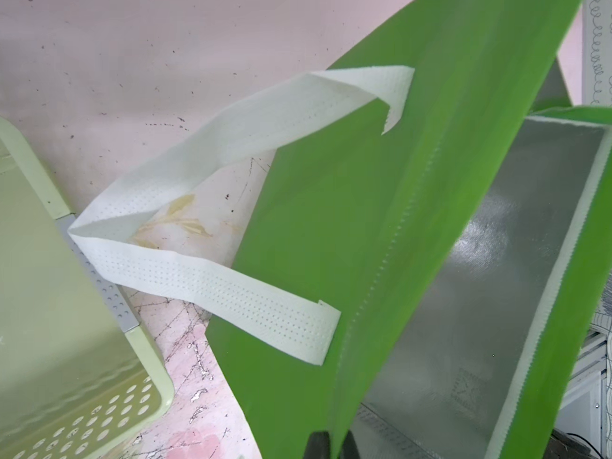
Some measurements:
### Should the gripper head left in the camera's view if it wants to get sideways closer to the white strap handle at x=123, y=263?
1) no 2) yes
2

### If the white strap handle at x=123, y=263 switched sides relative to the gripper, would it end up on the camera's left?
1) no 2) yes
1

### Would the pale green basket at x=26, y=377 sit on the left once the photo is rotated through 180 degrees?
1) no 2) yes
1

